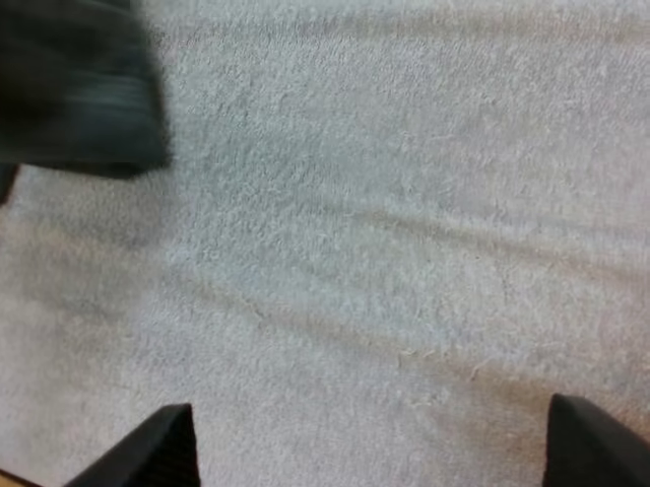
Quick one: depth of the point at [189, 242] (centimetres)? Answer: 37.8 centimetres
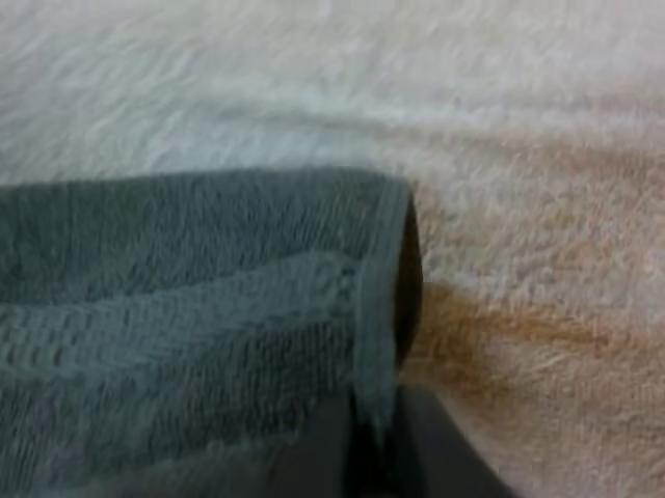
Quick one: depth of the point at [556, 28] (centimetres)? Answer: 28.4 centimetres
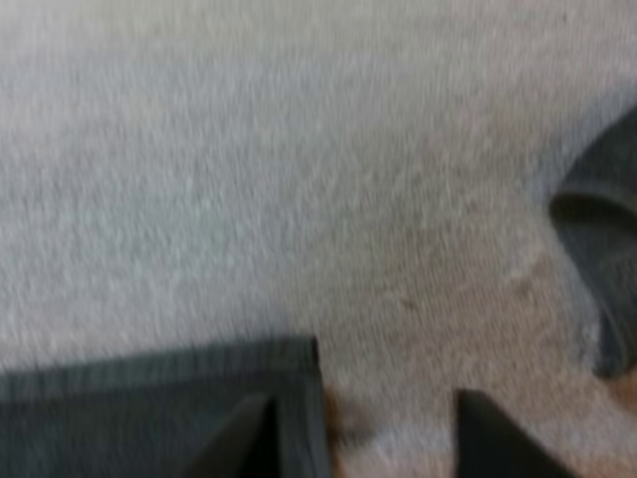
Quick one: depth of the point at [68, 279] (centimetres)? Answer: 29.5 centimetres
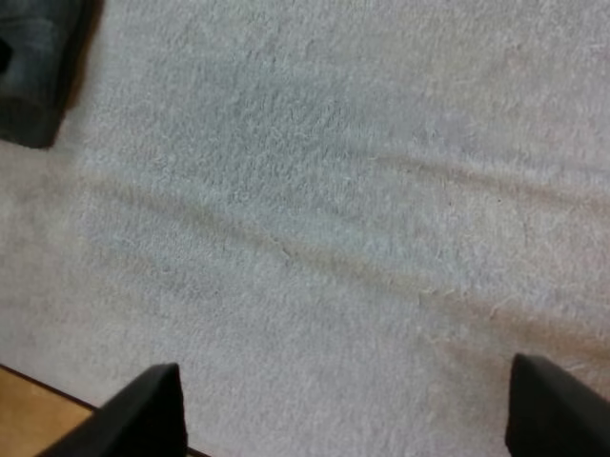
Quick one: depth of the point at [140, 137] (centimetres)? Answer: 37.2 centimetres
